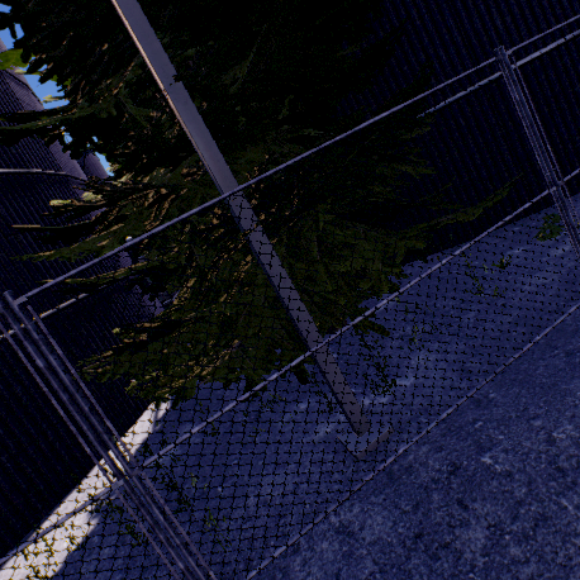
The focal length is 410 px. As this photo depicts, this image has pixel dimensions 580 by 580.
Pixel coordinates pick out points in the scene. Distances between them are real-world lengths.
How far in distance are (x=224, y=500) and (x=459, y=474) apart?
9.32 ft

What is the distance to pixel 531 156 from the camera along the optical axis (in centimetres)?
791

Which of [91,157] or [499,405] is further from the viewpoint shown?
[91,157]

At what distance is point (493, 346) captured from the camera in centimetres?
497

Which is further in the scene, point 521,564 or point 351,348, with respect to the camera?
point 351,348

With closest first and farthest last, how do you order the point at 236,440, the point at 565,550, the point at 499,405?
the point at 565,550 → the point at 499,405 → the point at 236,440

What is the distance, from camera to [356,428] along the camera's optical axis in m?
4.64

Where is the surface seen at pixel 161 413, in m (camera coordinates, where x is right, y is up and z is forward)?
(-2.69, -2.57, 9.15)

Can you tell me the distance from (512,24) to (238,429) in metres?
8.99

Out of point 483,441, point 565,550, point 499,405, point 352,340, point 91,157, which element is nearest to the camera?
point 565,550

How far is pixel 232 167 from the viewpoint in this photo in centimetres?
575

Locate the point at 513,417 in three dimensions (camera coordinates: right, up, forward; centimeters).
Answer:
(215, -120, 385)

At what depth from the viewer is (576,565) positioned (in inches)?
112

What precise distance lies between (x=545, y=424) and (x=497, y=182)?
621cm

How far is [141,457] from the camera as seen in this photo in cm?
760

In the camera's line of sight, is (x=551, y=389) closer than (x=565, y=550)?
No

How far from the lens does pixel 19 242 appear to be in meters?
8.60

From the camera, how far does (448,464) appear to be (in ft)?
12.4

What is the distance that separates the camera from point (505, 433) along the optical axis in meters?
3.74

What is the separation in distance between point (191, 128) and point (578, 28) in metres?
8.20

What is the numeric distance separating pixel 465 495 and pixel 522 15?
8.53 metres

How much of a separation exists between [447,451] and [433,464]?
18 centimetres

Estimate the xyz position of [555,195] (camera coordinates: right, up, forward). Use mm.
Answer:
(3064, 1095, 4375)
